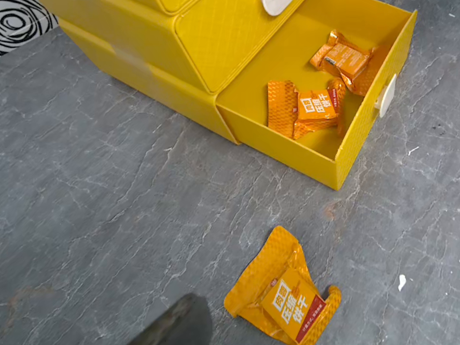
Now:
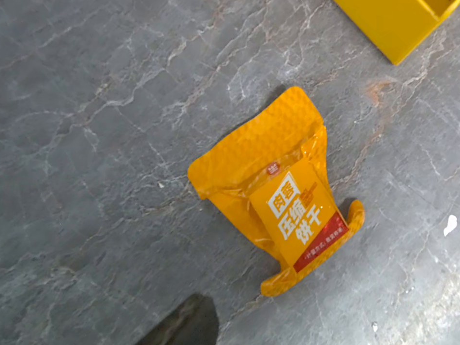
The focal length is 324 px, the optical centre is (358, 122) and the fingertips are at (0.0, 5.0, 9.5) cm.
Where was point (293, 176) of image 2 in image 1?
[285, 281]
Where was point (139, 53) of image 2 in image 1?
[186, 240]
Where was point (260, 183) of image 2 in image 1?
[267, 293]
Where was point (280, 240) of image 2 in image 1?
[285, 326]
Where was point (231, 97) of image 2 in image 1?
[242, 247]
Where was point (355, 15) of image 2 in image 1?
[305, 171]
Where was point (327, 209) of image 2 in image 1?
[310, 295]
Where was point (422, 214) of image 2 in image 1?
[379, 281]
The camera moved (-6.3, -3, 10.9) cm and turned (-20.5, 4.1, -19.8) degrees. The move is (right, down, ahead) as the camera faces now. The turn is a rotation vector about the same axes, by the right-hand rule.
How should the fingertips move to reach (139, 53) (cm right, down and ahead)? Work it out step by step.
Same point in image 1: (186, 240)
Lens distortion: small, but non-square pixels can throw off triangulation
Estimated depth ≈ 16.7 cm
Right of the camera ≈ -11.3 cm
Down from the camera ≈ -3.3 cm
Offset = (right, down, depth) - fingertips = (-11.3, -3.3, 16.7) - (0.0, 5.0, 9.5) = (-11.3, -8.3, 7.2) cm
Is that point where the fingertips would close? no
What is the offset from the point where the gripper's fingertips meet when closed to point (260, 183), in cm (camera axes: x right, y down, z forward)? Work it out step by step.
Same point in image 1: (267, 293)
Lens distortion: small, but non-square pixels can throw off triangulation
Estimated depth ≈ 15.5 cm
Right of the camera ≈ -4.7 cm
Down from the camera ≈ 2.7 cm
Offset = (right, down, depth) - fingertips = (-4.7, 2.7, 15.5) - (0.0, 5.0, 9.5) = (-4.7, -2.3, 6.0) cm
Is that point where the fingertips would close? no
